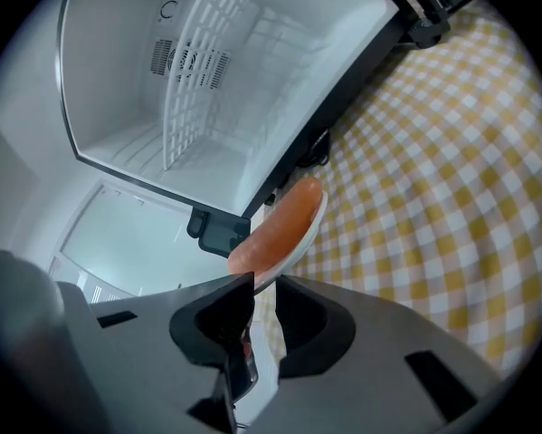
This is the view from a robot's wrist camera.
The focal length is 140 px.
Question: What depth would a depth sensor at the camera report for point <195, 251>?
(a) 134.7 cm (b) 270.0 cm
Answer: (a) 134.7 cm

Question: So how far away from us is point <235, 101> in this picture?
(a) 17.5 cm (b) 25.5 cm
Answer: (b) 25.5 cm

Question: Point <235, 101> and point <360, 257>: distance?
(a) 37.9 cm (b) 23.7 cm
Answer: (a) 37.9 cm

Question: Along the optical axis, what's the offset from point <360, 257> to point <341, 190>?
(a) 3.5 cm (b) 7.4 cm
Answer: (a) 3.5 cm

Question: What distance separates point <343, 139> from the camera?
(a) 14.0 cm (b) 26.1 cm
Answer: (a) 14.0 cm

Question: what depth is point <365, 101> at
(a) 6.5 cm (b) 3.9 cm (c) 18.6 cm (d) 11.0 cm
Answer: (d) 11.0 cm

